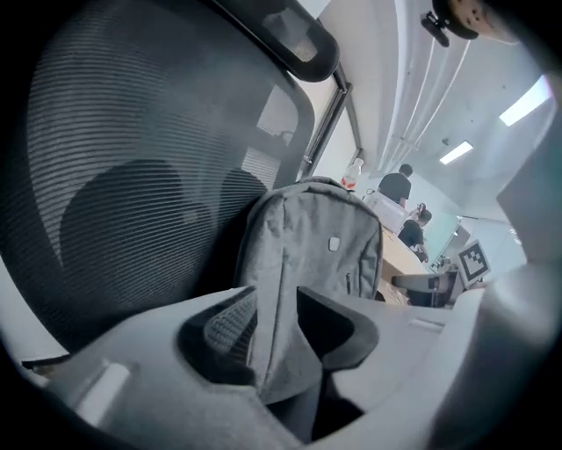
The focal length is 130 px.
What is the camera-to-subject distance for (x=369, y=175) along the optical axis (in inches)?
128.12

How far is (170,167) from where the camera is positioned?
0.326ft

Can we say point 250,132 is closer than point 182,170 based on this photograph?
No

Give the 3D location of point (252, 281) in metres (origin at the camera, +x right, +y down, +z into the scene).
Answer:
(-0.028, 0.058, 0.124)

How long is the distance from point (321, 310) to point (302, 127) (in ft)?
1.123

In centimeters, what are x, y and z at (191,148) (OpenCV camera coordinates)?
(-9.1, -7.8, 11.0)

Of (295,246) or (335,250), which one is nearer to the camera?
(295,246)

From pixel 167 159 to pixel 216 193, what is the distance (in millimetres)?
70

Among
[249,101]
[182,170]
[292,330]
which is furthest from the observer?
[292,330]

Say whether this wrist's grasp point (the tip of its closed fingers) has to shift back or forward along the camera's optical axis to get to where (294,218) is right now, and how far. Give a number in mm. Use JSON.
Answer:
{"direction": "forward", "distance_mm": 59}

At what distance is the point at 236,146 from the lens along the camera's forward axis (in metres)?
0.156

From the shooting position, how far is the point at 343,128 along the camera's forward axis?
133.2 cm

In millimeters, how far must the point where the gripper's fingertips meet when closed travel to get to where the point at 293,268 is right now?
65

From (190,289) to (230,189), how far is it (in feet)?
0.508

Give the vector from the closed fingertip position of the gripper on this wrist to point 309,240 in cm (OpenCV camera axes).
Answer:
(3.4, -2.9, 8.0)

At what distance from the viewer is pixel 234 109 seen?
0.419 feet

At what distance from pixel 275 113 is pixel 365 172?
4080 mm

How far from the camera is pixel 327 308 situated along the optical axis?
0.068 metres

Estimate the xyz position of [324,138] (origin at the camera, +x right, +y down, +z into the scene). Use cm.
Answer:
(38.2, -74.4, 100.8)

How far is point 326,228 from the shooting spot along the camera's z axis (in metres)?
0.204

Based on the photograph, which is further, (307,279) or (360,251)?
(360,251)

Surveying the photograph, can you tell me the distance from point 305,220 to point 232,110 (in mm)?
171

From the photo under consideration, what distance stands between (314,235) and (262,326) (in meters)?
0.141

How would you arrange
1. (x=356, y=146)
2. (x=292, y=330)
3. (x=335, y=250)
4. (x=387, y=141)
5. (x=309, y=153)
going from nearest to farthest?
(x=292, y=330), (x=335, y=250), (x=309, y=153), (x=387, y=141), (x=356, y=146)

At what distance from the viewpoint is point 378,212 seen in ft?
3.547

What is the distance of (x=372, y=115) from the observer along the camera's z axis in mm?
1068

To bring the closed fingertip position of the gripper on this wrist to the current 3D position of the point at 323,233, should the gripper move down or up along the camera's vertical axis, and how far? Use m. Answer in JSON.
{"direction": "up", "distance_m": 0.038}
